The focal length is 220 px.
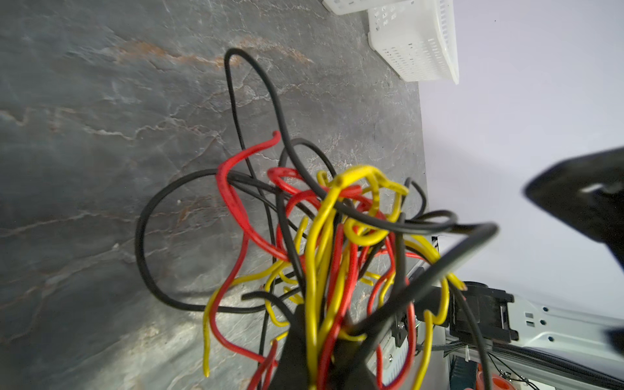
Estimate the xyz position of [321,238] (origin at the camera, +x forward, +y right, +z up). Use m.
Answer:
(0.075, 0.002, -0.015)

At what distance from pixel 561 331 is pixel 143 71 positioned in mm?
515

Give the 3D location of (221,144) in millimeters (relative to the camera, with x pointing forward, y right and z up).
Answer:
(152, -66, 31)

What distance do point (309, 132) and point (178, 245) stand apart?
152 mm

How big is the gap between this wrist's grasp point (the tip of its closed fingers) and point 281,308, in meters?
0.015

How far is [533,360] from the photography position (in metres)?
0.547

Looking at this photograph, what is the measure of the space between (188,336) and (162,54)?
155 mm

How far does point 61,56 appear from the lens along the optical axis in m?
0.097

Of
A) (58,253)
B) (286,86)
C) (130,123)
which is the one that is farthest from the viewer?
(286,86)

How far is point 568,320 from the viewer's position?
0.973 ft

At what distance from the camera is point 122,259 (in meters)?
0.108

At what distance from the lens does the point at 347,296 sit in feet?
0.239

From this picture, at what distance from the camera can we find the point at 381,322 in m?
0.064

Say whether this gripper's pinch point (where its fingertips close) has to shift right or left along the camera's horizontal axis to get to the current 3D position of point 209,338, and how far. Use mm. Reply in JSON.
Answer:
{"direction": "left", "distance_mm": 65}

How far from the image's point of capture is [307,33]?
0.781 ft

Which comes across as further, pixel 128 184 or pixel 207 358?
pixel 207 358

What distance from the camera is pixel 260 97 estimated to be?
0.181m

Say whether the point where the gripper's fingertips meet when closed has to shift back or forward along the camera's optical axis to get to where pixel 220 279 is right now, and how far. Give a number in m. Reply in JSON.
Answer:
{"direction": "forward", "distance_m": 0.051}

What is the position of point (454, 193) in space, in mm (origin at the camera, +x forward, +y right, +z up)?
(638, 400, -4)

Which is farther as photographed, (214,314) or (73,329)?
(214,314)

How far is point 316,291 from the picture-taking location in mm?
72

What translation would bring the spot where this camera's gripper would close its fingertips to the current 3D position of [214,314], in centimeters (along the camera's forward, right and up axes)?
(3.0, -5.7, -1.4)

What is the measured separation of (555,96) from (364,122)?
0.532 metres

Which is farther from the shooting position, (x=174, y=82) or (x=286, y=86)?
(x=286, y=86)

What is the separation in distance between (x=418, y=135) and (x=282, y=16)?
486 mm

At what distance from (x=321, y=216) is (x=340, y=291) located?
0.024m

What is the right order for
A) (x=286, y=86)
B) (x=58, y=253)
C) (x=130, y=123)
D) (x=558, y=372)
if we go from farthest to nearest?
(x=558, y=372) > (x=286, y=86) > (x=130, y=123) > (x=58, y=253)
